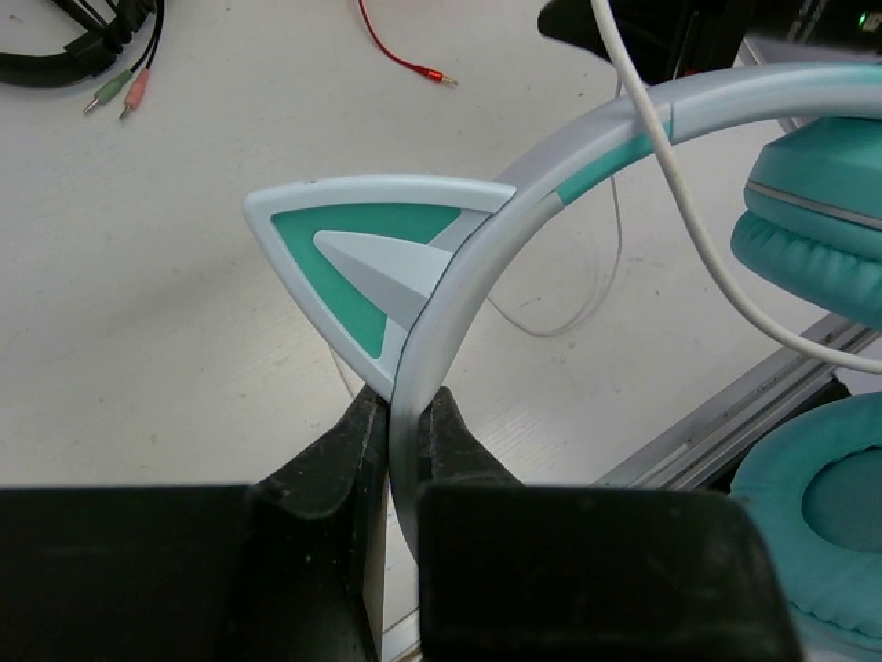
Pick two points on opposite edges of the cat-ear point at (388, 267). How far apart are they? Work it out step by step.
True size ≈ 2.4 cm
Edges: (325, 230), (430, 292)
Apparent size = √((430 − 325)² + (292 − 230)²) = 122 px
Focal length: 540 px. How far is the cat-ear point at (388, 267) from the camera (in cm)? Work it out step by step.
Depth = focal length × true size / apparent size = 540 × 2.4 / 122 = 10.6 cm
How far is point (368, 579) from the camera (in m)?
0.08
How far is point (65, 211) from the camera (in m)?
0.39
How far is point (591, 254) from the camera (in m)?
0.48
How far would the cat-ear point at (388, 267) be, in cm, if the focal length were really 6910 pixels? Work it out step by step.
Depth = focal length × true size / apparent size = 6910 × 2.4 / 122 = 135.9 cm
